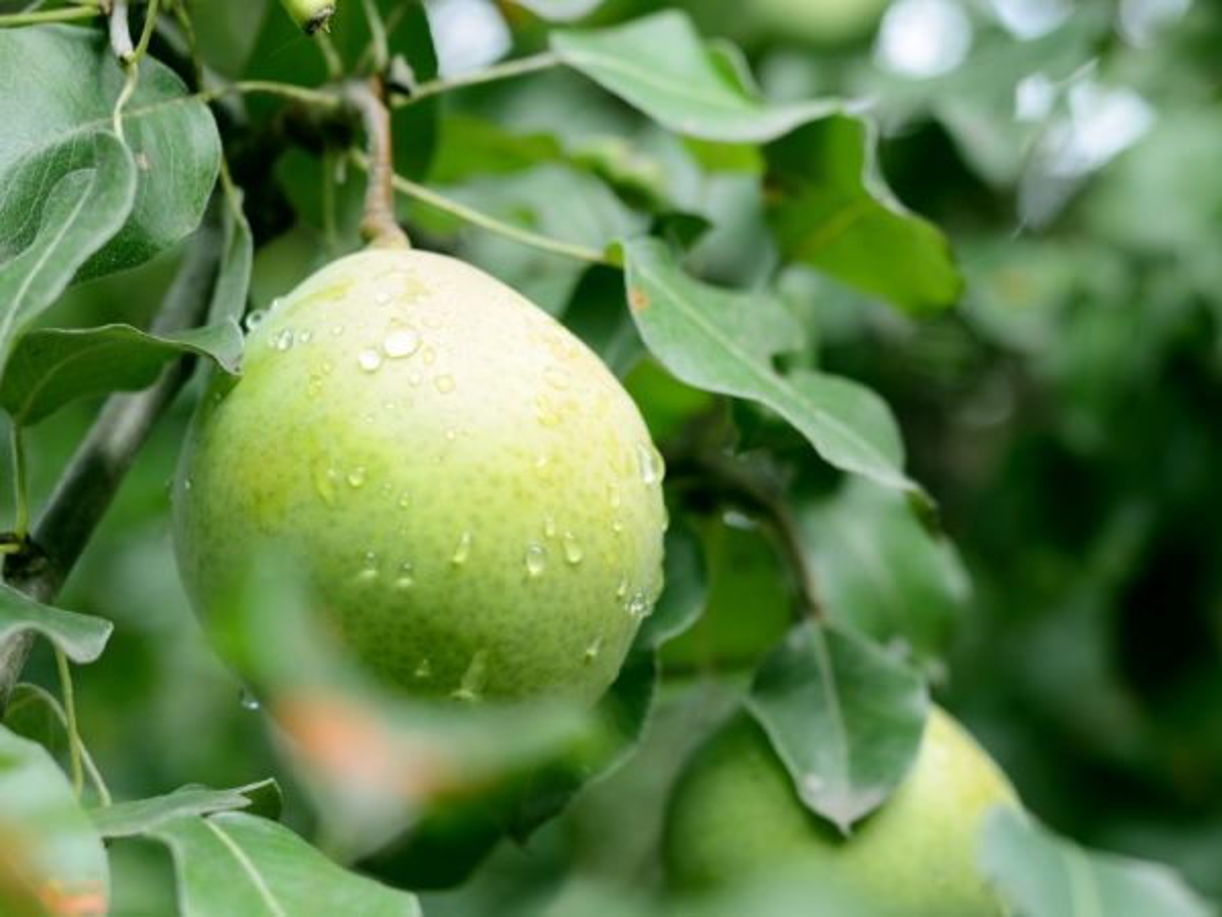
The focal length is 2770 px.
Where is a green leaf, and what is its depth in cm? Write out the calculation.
Location: (683, 80)
Edges: (552, 33), (823, 117)
Size in the image = √((823 − 552)² + (117 − 33)²) = 284 px
Actual size ≈ 5.1 cm
Depth = focal length × actual size ÷ size in the image = 2770 × 5.1 ÷ 284 = 49.7 cm
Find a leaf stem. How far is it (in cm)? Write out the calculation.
Location: (489, 221)
Edges: (351, 157), (616, 265)
Size in the image = √((616 − 351)² + (265 − 157)²) = 286 px
Actual size ≈ 4.5 cm
Depth = focal length × actual size ÷ size in the image = 2770 × 4.5 ÷ 286 = 43.6 cm
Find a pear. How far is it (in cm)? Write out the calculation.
Location: (432, 481)
Edges: (245, 367), (648, 612)
Size in the image = √((648 − 245)² + (612 − 367)²) = 472 px
Actual size ≈ 6.3 cm
Depth = focal length × actual size ÷ size in the image = 2770 × 6.3 ÷ 472 = 37.0 cm
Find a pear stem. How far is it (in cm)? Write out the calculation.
Location: (377, 166)
Edges: (369, 78), (387, 247)
Size in the image = √((387 − 369)² + (247 − 78)²) = 170 px
Actual size ≈ 2.6 cm
Depth = focal length × actual size ÷ size in the image = 2770 × 2.6 ÷ 170 = 42.4 cm
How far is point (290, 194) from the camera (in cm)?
48.3
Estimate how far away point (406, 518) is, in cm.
36.2
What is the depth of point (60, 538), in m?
0.398
